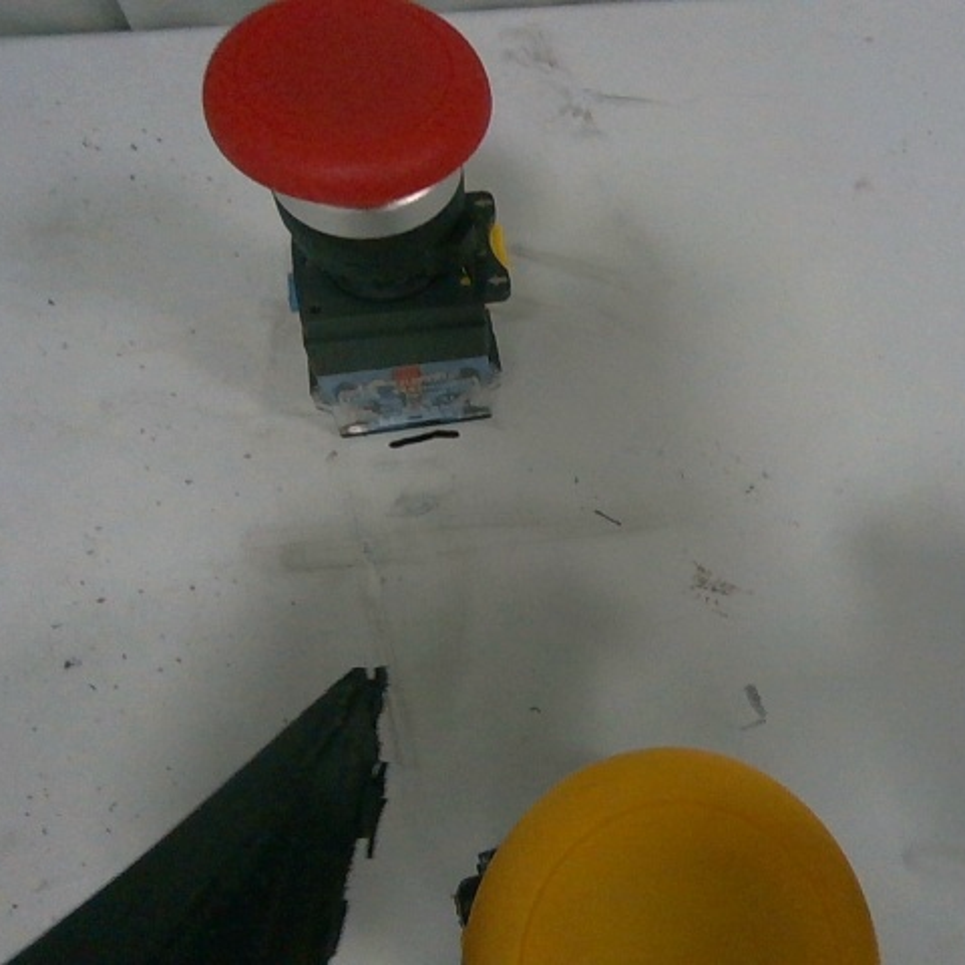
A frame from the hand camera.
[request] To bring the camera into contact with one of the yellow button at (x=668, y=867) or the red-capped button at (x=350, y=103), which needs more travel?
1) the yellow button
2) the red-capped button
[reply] 2) the red-capped button
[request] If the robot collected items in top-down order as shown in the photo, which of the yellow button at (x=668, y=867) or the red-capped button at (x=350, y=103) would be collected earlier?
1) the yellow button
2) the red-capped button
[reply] 2) the red-capped button
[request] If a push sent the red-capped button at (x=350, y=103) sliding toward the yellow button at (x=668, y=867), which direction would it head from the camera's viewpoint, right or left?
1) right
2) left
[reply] 1) right
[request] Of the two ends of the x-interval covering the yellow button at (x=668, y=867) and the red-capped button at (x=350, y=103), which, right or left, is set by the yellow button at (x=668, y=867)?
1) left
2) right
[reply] 2) right
